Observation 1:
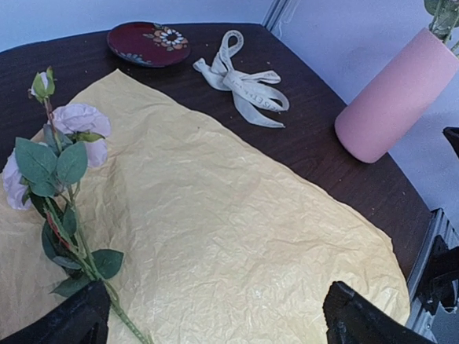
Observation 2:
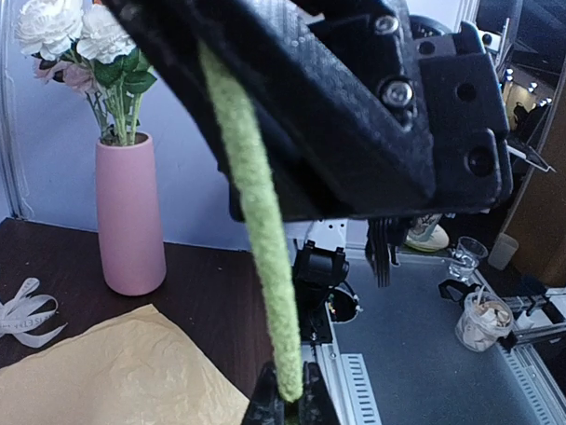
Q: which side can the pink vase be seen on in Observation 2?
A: left
